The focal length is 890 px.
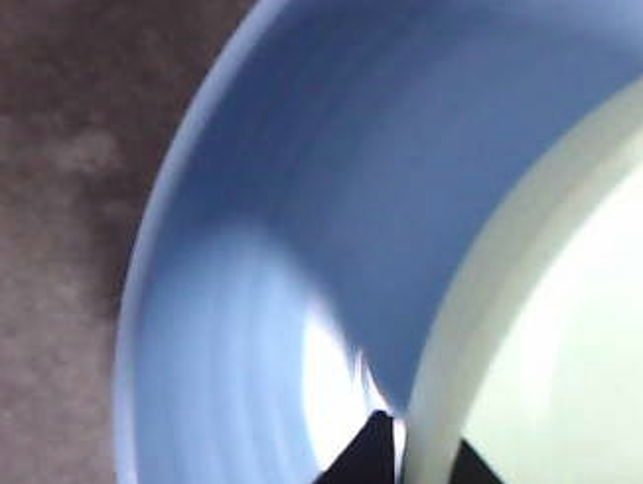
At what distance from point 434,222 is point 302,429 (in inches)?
1.75

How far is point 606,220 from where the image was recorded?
14.6 centimetres

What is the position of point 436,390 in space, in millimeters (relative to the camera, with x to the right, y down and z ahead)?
(12, 16, 94)

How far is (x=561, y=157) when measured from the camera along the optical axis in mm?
104

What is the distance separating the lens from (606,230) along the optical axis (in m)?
0.147

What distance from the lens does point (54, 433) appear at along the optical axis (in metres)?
0.167

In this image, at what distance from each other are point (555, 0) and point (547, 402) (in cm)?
7.0

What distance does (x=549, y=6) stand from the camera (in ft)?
0.508

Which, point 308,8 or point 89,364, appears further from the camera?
point 89,364

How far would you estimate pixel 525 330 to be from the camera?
14.8 cm

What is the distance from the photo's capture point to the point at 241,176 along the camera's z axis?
0.470 feet

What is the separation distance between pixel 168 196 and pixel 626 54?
8.6 cm

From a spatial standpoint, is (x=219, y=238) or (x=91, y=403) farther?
(x=91, y=403)

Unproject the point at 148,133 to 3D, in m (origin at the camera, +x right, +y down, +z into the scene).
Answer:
(-0.030, -0.019, 0.158)

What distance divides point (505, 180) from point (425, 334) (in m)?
0.033

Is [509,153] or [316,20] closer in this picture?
[316,20]

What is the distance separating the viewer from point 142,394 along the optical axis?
0.143 meters

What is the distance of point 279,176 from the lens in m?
0.148

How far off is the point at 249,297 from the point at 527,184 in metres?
0.060

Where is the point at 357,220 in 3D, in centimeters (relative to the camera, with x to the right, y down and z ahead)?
(0.6, -0.4, 15.8)

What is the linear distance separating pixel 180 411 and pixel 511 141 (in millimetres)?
74
